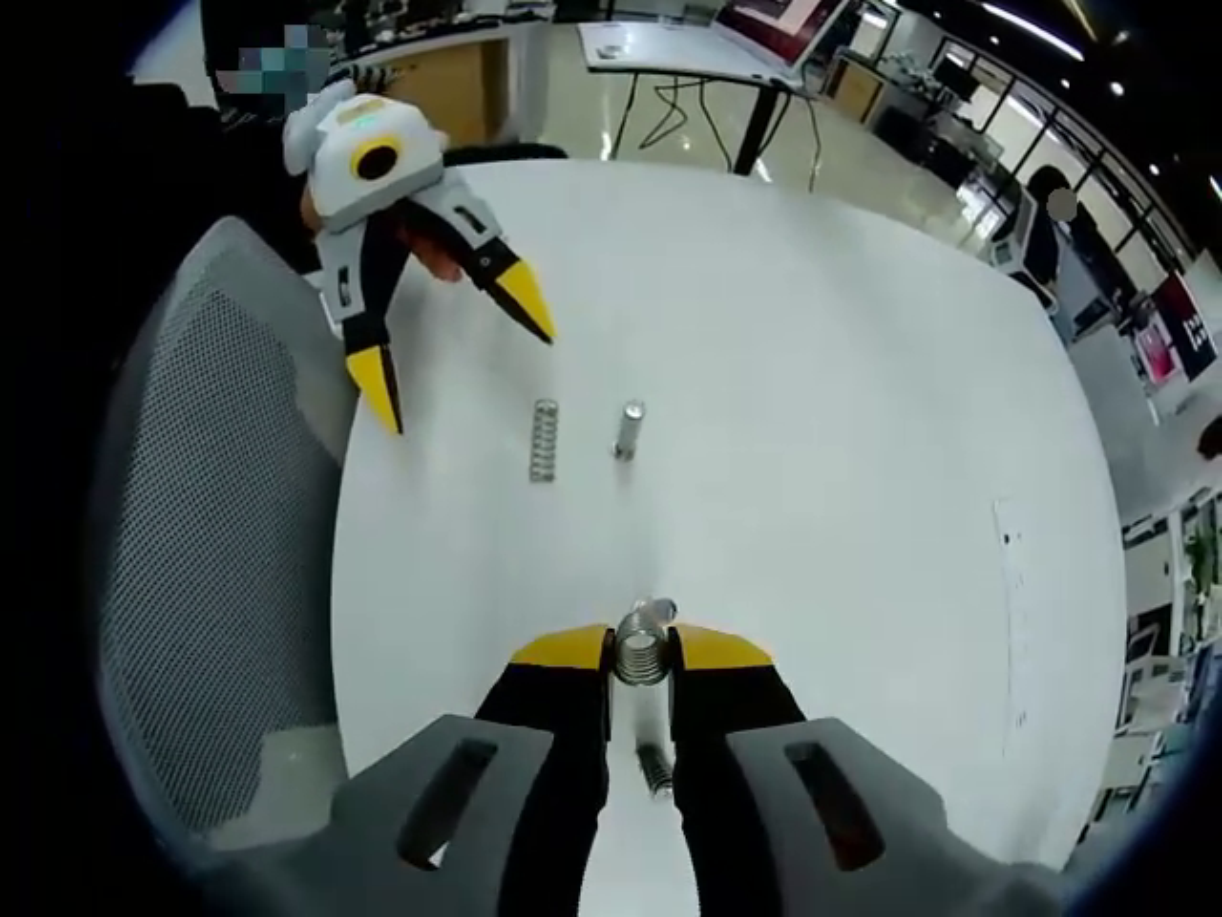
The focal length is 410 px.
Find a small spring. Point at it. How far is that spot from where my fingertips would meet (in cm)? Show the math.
Where the fingertips would meet: at (637, 637), depth ~ 12.5 cm
Small spring: at (545, 428), depth ~ 25.9 cm
Forward = object depth - fingertip depth = 25.9 - 12.5 = 13.4 cm
Right of the fingertips ~ -5.6 cm
Down from the fingertips ~ -7.7 cm
Distance = sqrt(forward**2 + right**2 + down**2) = sqrt(13.4**2 + (-5.6)**2 + (-7.7)**2) = 16.4 cm
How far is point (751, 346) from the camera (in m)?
0.31
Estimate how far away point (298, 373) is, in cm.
22.1
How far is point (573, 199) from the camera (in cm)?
36.8
